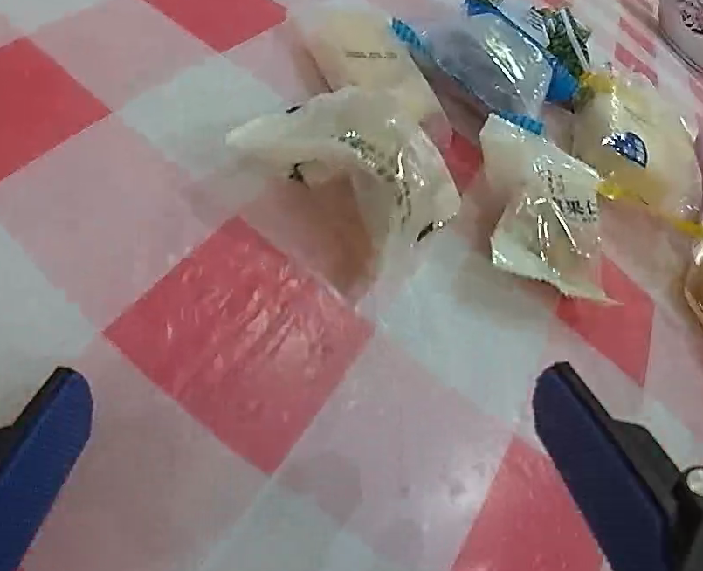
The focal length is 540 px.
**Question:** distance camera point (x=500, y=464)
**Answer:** 15.3 centimeters.

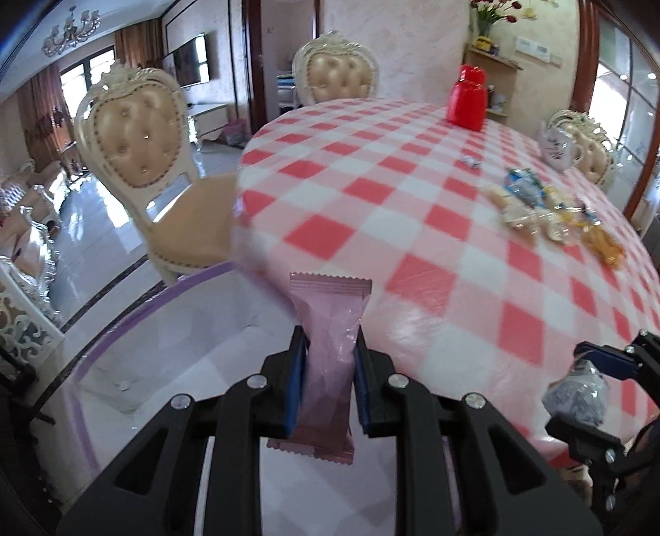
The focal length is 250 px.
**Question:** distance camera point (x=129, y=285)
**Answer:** 115.4 centimeters.

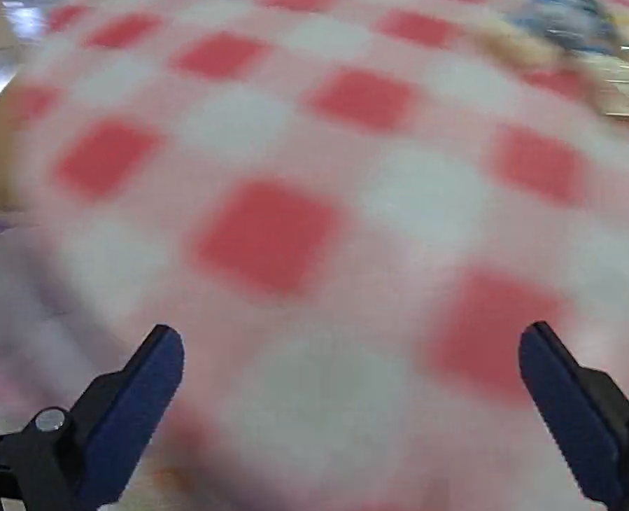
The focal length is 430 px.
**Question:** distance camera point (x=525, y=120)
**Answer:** 24.0 centimeters.

